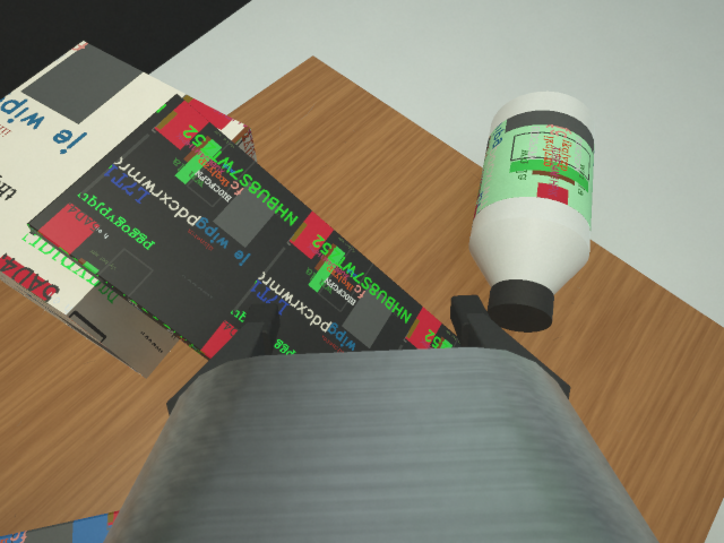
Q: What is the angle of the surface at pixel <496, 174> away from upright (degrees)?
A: 31
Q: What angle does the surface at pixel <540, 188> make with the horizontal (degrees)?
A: 11
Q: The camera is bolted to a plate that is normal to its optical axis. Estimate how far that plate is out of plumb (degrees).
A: 62
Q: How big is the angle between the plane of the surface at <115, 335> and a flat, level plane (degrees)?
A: 90
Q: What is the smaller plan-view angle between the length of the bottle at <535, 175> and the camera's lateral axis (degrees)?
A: 75
